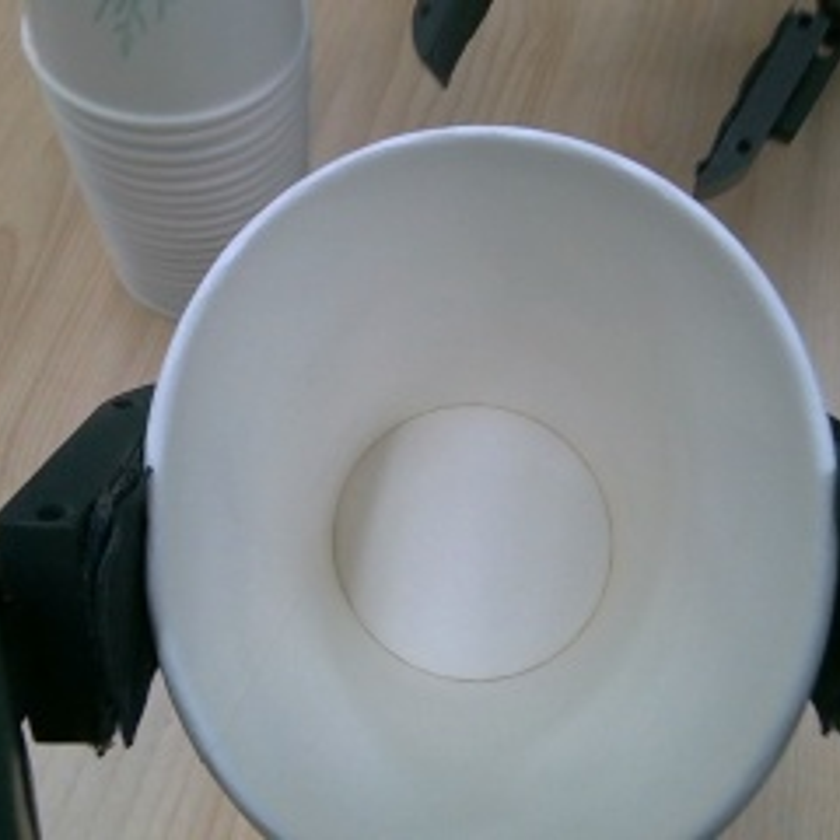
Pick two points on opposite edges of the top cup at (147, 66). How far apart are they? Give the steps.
Actual size ~ 6.3 cm
Edge pixels: (33, 66), (295, 66)
Apparent size = 295 - 33 = 262 px
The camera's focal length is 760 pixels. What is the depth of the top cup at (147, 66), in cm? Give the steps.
Distance = focal length * actual size / apparent size = 760 * 6.3 / 262 = 18.3 cm
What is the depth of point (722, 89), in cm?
32.8
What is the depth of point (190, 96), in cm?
17.8
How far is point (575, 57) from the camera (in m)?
0.33
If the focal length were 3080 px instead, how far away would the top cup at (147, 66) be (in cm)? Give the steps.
Distance = focal length * actual size / apparent size = 3080 * 6.3 / 262 = 74.1 cm
